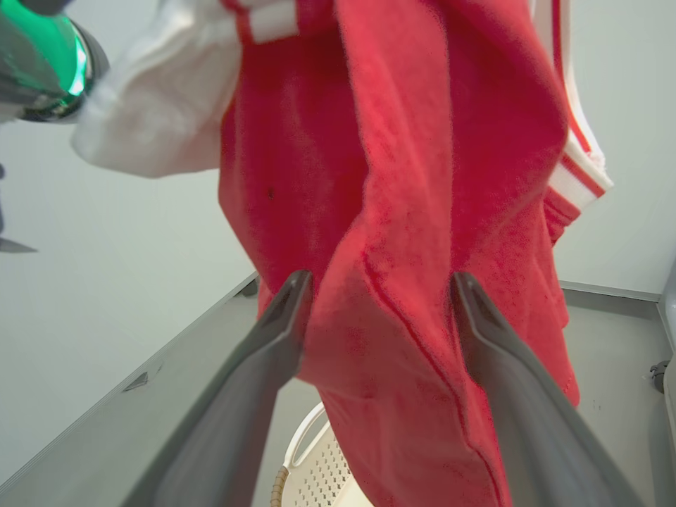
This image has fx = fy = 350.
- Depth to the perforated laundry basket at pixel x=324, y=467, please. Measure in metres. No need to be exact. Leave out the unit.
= 0.44
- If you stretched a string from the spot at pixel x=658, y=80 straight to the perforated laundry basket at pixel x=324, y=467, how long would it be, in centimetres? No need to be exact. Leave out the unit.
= 74
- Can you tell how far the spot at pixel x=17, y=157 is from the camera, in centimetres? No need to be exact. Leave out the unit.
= 50
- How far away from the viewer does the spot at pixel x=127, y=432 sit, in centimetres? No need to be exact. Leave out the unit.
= 66
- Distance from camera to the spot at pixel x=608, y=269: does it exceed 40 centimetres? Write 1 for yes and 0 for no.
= 1
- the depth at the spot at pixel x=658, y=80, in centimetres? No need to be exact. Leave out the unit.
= 47
